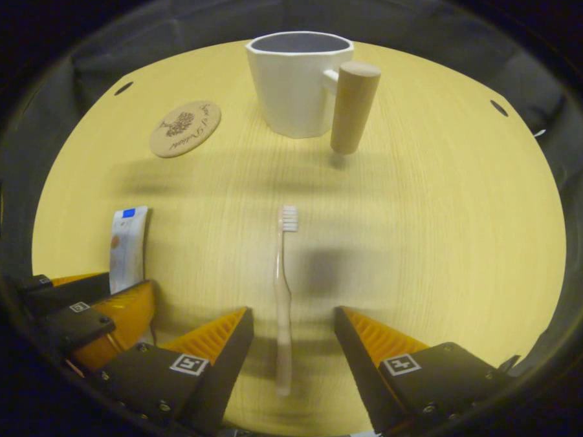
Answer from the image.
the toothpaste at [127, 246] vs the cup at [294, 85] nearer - The cup.
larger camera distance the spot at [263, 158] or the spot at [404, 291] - The spot at [263, 158].
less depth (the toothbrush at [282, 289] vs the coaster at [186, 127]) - The toothbrush.
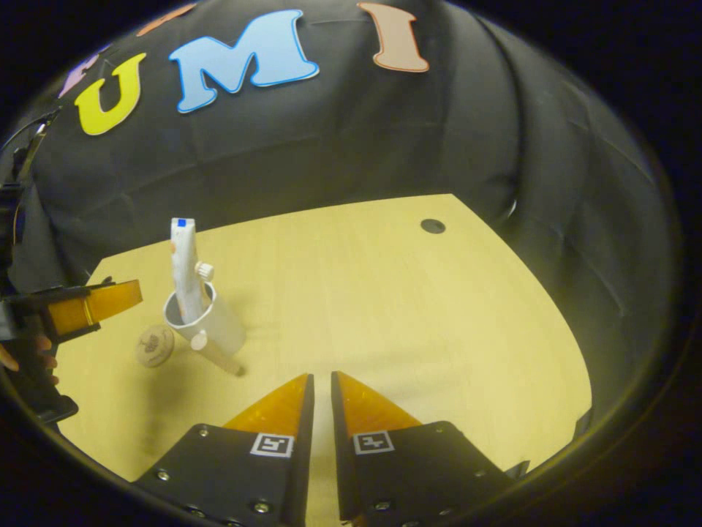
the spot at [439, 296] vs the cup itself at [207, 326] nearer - The cup itself at [207, 326].
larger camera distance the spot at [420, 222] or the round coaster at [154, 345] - The spot at [420, 222].
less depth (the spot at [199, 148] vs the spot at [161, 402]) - The spot at [161, 402].
